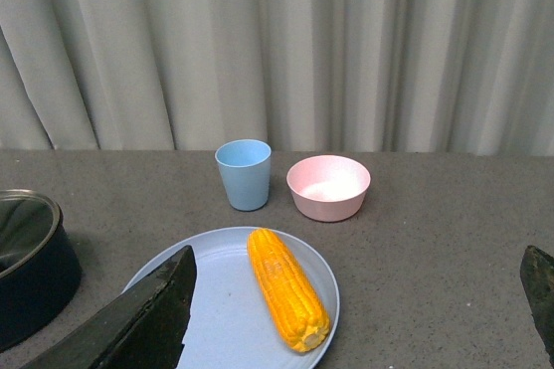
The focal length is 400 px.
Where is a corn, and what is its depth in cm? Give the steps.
Location: (286, 286)
Edge pixels: (264, 298), (307, 278)
Apparent size = √((307 − 264)² + (298 − 278)²) = 47 px
Real size ≈ 4.7 cm
Distance from the camera = focal length × real size / apparent size = 400 × 4.7 / 47 = 40.0 cm
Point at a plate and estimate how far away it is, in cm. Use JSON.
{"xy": [224, 320], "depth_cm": 40.8}
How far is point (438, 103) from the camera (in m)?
0.69
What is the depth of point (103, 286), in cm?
45.6
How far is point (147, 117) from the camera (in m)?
0.70
